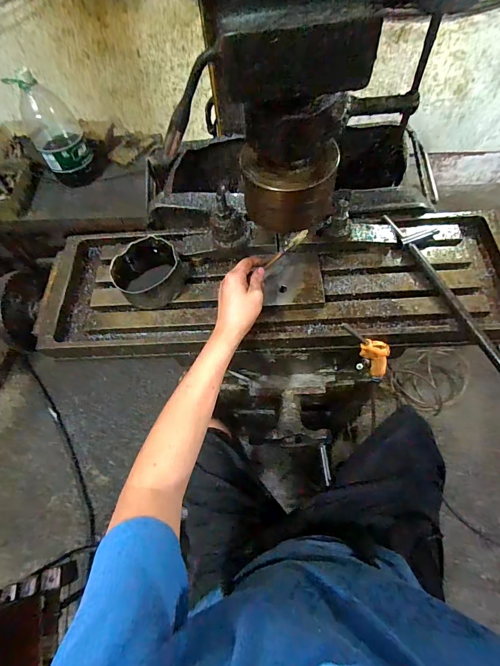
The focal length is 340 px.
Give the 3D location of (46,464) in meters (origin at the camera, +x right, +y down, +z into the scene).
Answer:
(-0.829, 0.537, 1.369)

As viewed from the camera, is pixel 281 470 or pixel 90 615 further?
pixel 281 470

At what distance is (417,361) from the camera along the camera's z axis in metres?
1.321

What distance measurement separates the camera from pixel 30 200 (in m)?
1.334

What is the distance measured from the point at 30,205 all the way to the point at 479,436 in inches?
79.01

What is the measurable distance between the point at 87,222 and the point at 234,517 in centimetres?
129.5

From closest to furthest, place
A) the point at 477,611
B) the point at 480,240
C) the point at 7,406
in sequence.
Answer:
the point at 480,240 → the point at 477,611 → the point at 7,406

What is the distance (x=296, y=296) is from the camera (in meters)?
0.532

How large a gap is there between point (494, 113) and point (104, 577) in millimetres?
2066

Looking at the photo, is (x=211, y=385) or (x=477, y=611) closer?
(x=211, y=385)

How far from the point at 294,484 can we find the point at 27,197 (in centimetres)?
151.3

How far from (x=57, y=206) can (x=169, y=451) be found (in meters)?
1.363

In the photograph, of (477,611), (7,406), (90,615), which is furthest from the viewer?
(7,406)

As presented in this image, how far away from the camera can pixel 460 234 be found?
1.952 feet

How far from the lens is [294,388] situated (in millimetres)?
665

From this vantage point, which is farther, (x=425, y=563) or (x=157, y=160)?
(x=157, y=160)

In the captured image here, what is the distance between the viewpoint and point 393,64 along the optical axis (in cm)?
132.4

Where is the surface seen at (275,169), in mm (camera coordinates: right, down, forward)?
(31, -197, 404)

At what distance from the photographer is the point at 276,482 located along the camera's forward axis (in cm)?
124.1

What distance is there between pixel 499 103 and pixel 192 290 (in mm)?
1721

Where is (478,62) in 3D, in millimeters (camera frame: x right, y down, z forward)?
(888, -1052, 1304)

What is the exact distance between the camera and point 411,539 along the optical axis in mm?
534

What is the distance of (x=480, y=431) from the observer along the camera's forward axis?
52.24 inches
